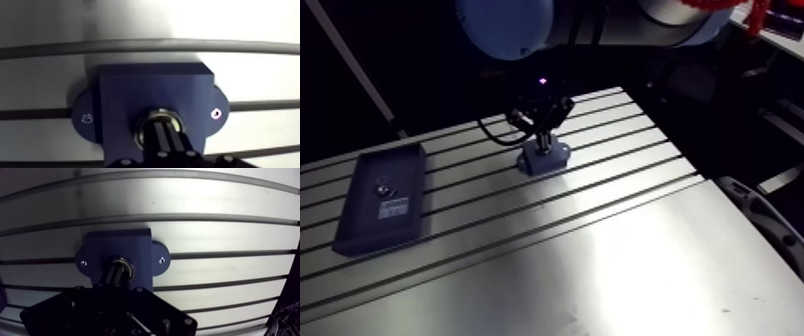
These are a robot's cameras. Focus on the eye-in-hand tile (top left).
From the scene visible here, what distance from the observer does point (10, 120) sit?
20.1 centimetres

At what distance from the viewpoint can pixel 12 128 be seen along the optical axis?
204mm

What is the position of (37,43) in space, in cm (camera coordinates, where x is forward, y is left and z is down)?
(18.1, 7.6, -2.8)

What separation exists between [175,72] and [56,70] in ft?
0.268

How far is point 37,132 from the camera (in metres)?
0.208

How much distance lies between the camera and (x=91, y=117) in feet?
0.650

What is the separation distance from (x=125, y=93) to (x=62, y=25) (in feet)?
0.203

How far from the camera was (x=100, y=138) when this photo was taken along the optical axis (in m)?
0.195

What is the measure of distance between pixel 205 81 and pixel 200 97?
0.038 ft

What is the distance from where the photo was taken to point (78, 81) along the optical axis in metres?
0.197

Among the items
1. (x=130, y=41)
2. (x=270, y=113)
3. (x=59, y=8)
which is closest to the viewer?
(x=59, y=8)

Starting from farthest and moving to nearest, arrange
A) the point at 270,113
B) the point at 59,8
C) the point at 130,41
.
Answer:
the point at 270,113, the point at 130,41, the point at 59,8

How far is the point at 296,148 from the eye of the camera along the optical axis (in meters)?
0.258

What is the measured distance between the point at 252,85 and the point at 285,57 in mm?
37

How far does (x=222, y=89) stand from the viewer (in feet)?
0.706

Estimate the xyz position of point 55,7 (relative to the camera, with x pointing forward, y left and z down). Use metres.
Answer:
(0.175, 0.061, -0.051)

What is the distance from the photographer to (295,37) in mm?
207

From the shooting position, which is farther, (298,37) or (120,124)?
(298,37)

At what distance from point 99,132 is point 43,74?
0.058 m

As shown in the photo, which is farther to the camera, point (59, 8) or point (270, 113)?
point (270, 113)

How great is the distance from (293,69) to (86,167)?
196 mm

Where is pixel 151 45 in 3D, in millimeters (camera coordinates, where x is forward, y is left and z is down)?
(199, -1, -27)
